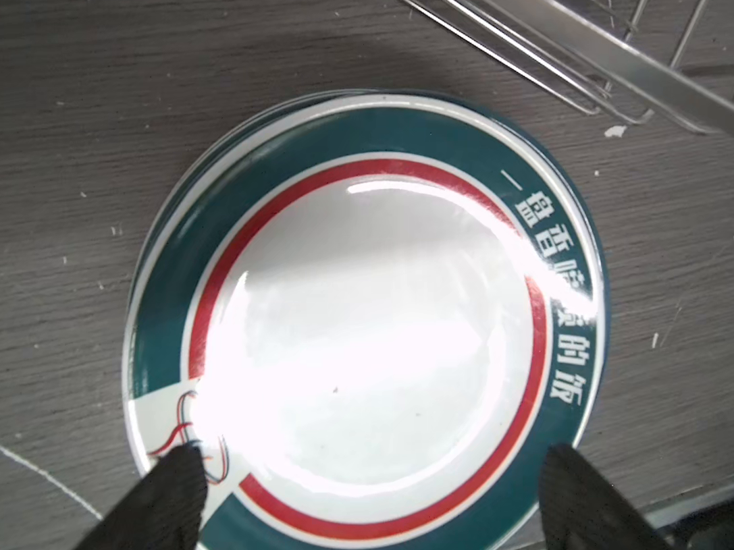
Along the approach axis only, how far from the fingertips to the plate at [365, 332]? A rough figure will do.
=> roughly 3 inches
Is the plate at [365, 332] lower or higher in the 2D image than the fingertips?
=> higher
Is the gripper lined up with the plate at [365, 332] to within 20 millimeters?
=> no
